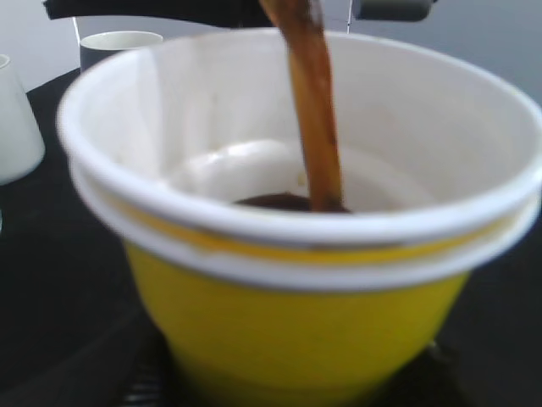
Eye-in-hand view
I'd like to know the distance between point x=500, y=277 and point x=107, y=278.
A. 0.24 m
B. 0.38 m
A
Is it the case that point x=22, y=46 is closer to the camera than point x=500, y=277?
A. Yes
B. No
B
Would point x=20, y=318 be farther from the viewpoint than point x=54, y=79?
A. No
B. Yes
A
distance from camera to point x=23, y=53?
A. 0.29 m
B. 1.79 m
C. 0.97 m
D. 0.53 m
D
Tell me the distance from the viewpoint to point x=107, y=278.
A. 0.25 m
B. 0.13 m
A
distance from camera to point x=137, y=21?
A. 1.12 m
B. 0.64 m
B
